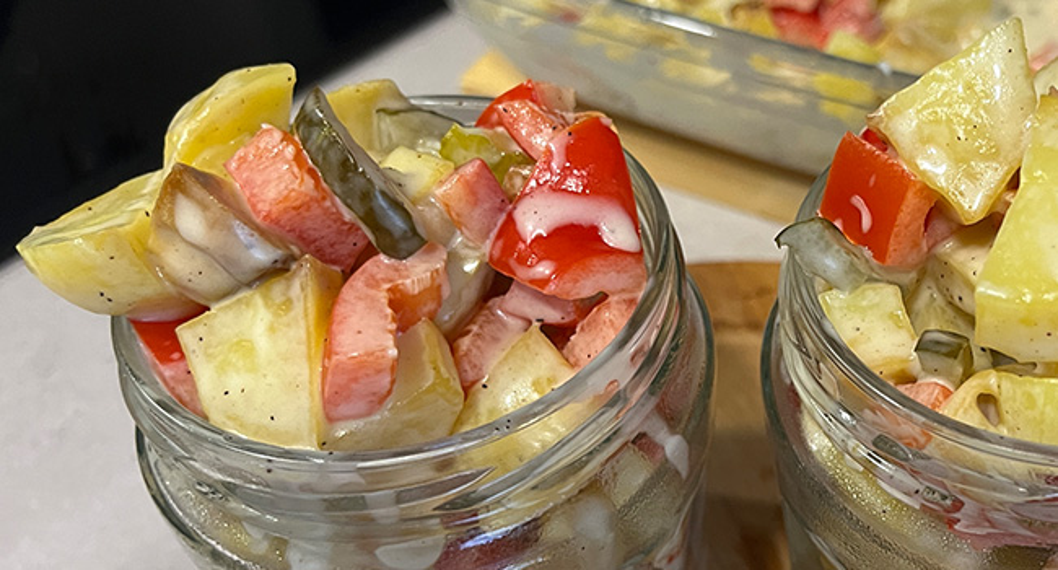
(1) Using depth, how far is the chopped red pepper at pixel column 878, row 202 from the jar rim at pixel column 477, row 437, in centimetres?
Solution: around 6.5 cm
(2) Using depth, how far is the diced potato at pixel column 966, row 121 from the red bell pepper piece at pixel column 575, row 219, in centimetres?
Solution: around 5.5 cm
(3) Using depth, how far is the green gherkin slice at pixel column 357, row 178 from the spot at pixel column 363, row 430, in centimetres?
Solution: around 3.4 cm
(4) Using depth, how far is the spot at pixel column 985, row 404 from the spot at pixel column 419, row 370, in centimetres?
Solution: around 7.4 cm
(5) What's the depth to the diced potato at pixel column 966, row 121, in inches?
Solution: around 9.2 in
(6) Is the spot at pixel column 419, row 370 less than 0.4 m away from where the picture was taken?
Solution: yes
